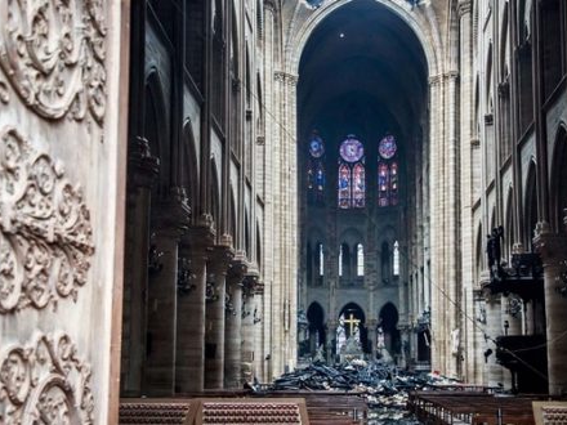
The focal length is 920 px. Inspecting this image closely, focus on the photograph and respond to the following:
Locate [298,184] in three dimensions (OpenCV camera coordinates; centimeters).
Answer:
(96, -178, 5946)

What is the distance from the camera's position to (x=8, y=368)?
11.7 ft

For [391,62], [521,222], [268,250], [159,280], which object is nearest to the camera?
[159,280]

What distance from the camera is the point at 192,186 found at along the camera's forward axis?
21161mm

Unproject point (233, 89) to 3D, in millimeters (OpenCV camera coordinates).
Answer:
(-1513, -3764, 28407)

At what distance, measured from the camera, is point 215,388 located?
25.3 metres

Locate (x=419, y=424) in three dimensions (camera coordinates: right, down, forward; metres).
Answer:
(3.40, 5.30, 22.95)

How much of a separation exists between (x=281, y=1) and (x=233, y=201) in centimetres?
1775

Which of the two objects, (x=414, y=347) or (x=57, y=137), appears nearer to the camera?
(x=57, y=137)

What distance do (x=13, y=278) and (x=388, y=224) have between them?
63429 mm

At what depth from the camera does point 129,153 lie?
50.8 ft

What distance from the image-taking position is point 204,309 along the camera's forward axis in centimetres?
2206

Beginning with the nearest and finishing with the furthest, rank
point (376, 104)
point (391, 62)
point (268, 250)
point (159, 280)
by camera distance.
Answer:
point (159, 280), point (268, 250), point (391, 62), point (376, 104)

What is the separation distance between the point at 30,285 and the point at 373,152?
211ft

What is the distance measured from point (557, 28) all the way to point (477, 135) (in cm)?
1520

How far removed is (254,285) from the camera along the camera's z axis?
3409cm

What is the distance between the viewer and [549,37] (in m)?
21.2

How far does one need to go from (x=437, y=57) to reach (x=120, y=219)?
39.7 meters

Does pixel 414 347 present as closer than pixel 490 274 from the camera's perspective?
No

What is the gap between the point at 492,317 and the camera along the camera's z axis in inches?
1250

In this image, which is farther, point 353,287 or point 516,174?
point 353,287

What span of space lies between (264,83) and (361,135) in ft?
98.5

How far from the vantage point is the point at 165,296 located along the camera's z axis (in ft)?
61.9
